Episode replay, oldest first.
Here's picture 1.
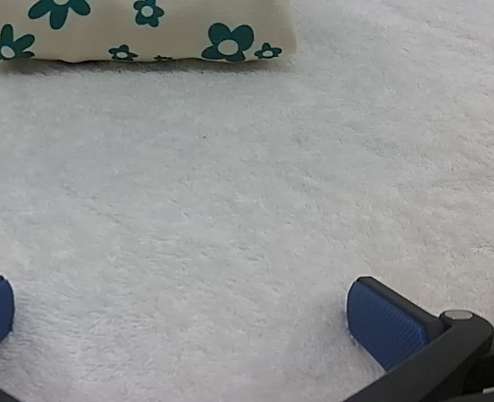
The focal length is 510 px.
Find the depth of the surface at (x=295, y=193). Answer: 17.9 centimeters
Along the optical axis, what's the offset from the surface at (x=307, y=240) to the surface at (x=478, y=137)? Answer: 5.2 centimeters
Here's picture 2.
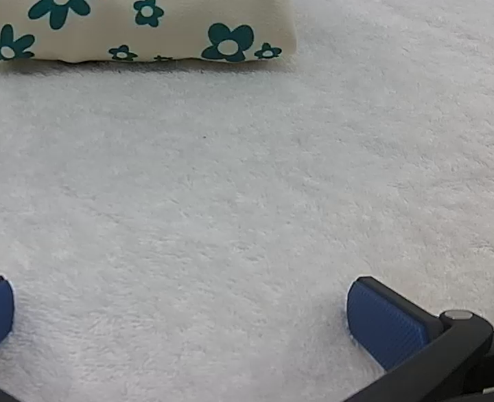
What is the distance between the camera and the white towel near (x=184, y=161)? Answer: 18.7 centimeters
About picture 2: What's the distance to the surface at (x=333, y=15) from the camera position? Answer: 30.1 centimeters
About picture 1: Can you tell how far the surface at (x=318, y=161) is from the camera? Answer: 19.4 centimeters
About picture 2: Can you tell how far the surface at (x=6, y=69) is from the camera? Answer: 22.5 centimeters
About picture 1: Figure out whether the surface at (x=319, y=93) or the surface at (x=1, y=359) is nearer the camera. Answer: The surface at (x=1, y=359)
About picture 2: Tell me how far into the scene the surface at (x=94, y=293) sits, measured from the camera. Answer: 14.1 centimeters
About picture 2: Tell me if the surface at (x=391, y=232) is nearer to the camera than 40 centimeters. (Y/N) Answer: Y
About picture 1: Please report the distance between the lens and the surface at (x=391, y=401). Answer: 7.3 centimeters
